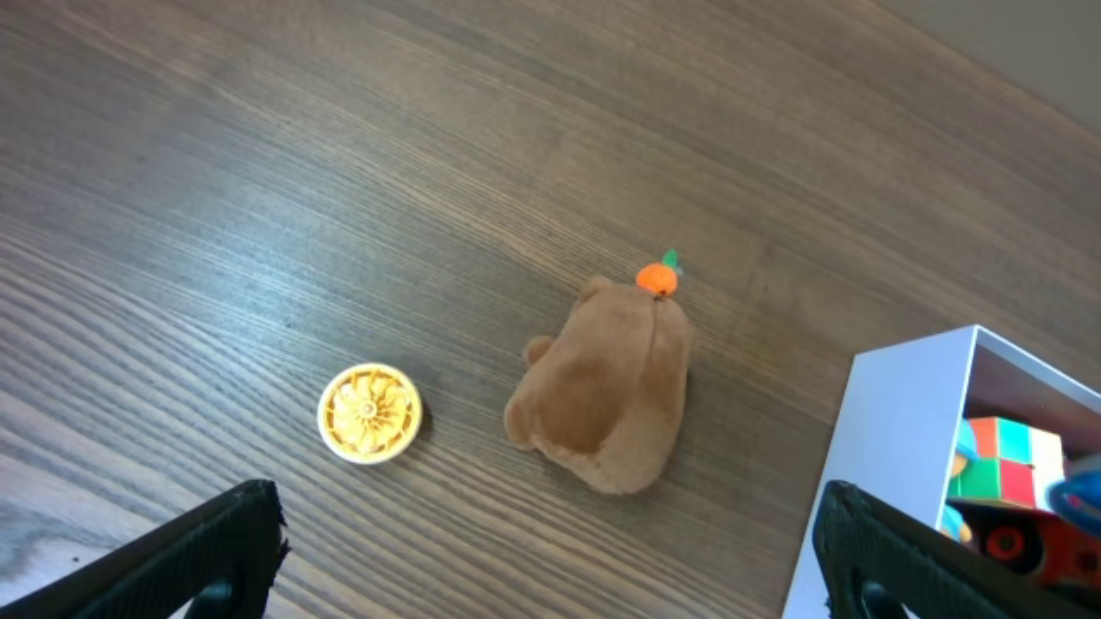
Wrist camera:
- Two claims: the yellow ridged disc at (369, 406) is to the left of the brown plush at (594, 411), or the yellow ridged disc at (369, 406) is to the right of the brown plush at (594, 411), from the camera's view. Which direction appears in the true claim: left or right?
= left
- If the camera pans right, does the yellow ridged disc at (369, 406) leave the frame earlier or later than whatever is at the centre right now?
= earlier
